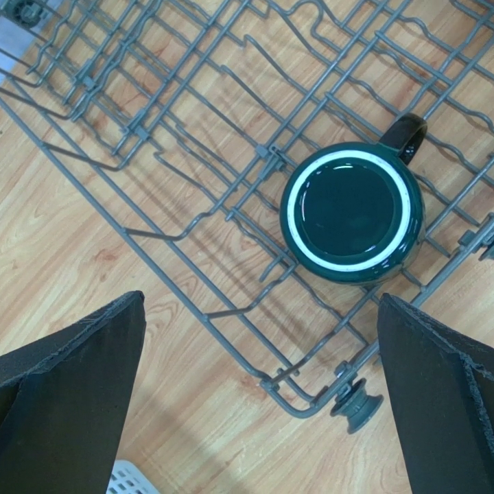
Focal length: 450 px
Q1. Should the dish rack at pixel (175,97) go down or up in the frame in order to reach the dark teal mug?
A1. down

Q2. To line up sideways with the dish rack at pixel (175,97), should the gripper move to the left or to the right?
A2. left

Q3. Is the dark teal mug a place that the dish rack at pixel (175,97) reaches by moving closer to the camera or farther from the camera?
A3. closer

Q4. To get to the dish rack at pixel (175,97) in this view, which way must the dark teal mug slide, left or right?
A4. left

